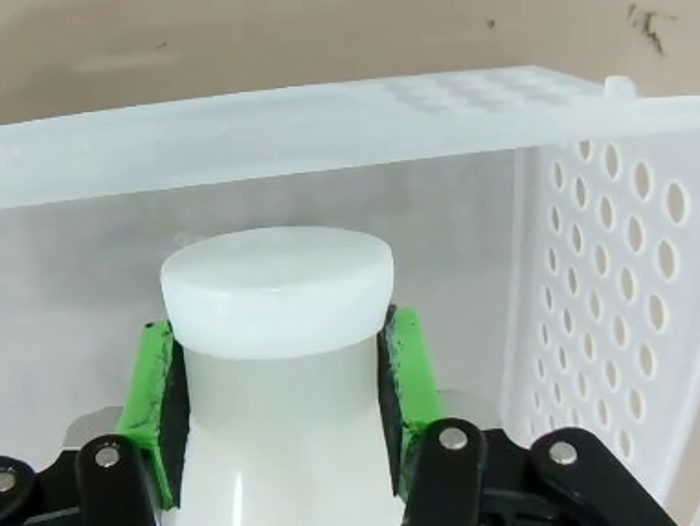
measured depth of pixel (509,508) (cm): 10.1
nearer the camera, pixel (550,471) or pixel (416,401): pixel (550,471)
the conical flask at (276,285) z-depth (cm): 12.8
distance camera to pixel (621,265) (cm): 13.8
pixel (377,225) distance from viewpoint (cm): 17.6
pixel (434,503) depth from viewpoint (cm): 9.3
